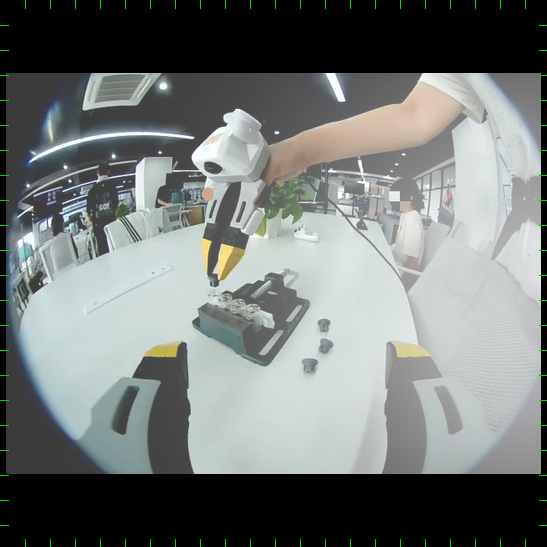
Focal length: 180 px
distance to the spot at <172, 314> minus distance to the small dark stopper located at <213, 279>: 4.8 cm.
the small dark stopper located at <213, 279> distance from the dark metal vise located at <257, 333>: 8.9 cm.
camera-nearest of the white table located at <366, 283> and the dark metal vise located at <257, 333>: The dark metal vise.
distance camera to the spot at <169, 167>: 420.3 cm.
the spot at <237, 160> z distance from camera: 15.4 cm.
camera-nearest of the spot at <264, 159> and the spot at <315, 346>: The spot at <264, 159>.
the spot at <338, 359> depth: 19.4 cm.
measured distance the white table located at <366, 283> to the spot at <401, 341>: 19.6 cm.
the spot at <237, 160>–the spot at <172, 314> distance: 26.2 cm.
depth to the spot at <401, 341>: 20.5 cm.
